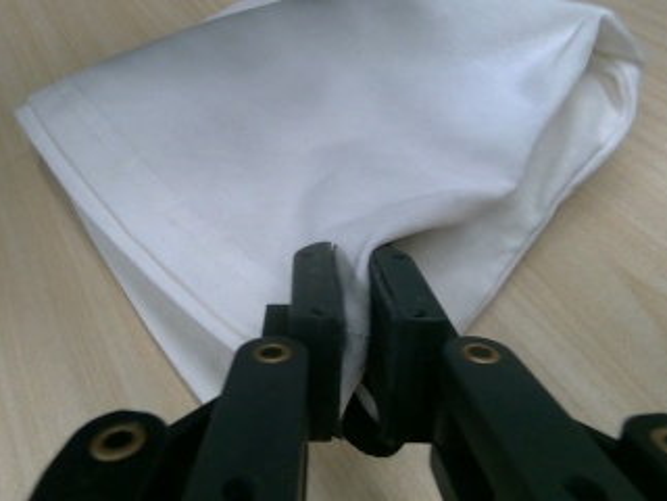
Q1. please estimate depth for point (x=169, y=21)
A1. 23.7 centimeters

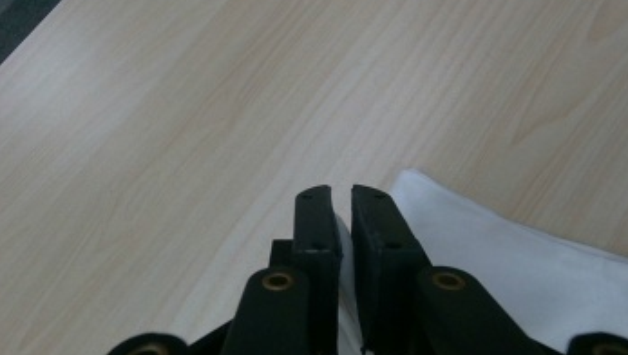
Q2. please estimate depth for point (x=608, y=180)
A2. 22.4 centimeters

